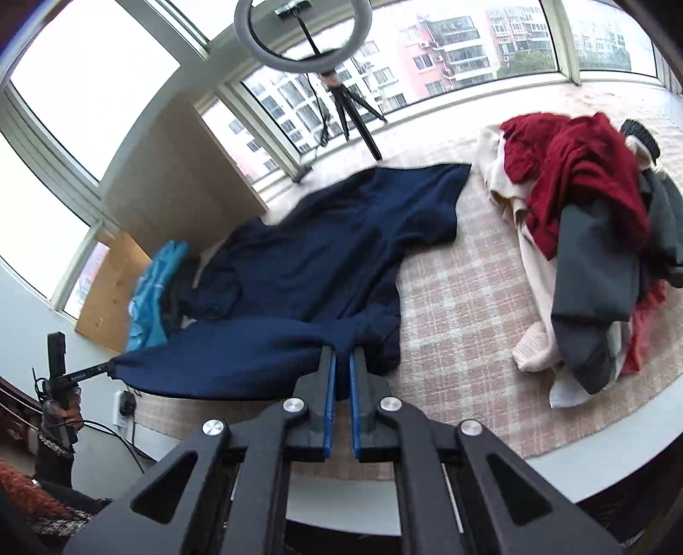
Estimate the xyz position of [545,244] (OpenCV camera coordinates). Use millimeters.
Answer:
(178, -35, 178)

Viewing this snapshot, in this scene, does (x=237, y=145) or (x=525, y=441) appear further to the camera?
(x=237, y=145)

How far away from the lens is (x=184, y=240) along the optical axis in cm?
72.9

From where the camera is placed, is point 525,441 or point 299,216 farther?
point 299,216

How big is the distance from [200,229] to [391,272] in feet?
2.055

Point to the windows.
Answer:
[469, 38]

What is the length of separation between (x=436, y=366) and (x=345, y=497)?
0.176m

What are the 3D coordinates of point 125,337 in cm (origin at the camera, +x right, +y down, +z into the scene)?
(-72.5, 17.8, 64.1)

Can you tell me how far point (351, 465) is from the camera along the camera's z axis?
23.5 centimetres

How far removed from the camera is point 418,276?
31.8 centimetres

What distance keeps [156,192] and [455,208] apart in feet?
2.543

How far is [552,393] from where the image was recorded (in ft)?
0.560

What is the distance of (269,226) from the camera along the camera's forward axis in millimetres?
548

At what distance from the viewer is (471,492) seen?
0.043 m

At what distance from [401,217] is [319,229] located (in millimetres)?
158

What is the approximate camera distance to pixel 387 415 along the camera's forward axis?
71 mm

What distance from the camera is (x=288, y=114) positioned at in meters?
0.575

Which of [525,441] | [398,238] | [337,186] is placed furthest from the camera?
[337,186]
